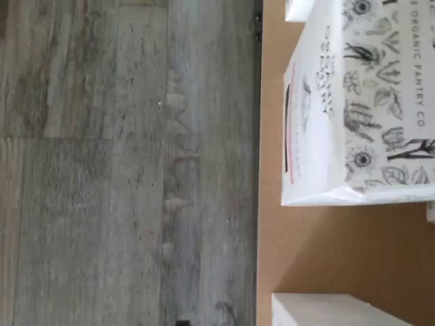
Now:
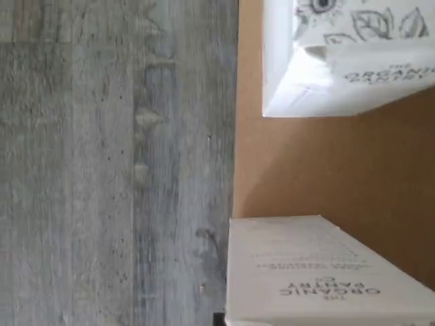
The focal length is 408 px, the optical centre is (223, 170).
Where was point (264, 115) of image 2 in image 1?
[282, 204]
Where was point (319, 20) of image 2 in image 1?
[361, 171]
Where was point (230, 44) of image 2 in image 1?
[245, 142]
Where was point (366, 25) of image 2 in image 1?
[391, 175]
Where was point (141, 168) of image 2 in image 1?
[167, 247]
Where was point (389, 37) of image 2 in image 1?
[406, 183]
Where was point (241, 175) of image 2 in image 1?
[264, 255]
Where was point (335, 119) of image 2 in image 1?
[340, 208]
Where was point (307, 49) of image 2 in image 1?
[353, 188]
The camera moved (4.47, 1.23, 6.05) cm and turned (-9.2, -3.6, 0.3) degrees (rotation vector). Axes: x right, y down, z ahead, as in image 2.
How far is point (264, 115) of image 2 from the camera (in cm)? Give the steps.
Match in image 1: (282, 204)
Lens distortion: small
With the camera's turn undone = (282, 204) rotated by (9.2, 3.6, -0.3) degrees = (308, 138)
Disparity in x = 308 - 264 = 44 px
Pixels from centre = 308 - 223 = 85 px
Depth = (focal length * move right - pixels from centre * move ahead) / disparity = (408 * 4.47 - 85 * 6.05) / 44 = (1823.76 - 514.25) / 44 = 1309.51 / 44 = 29.8 cm
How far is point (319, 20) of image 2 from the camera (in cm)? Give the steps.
Match in image 1: (361, 171)
Lens distortion: small
With the camera's turn undone = (361, 171) rotated by (9.2, 3.6, -0.3) degrees = (392, 103)
Disparity in y = 103 - 20 = 83 px
Pixels from centre = 103 - 170 = -67 px
Depth = (focal length * move down - pixels from centre * move ahead) / disparity = (408 * 1.23 - (-67) * 6.05) / 83 = (501.84 - (-405.35)) / 83 = 907.19 / 83 = 10.9 cm
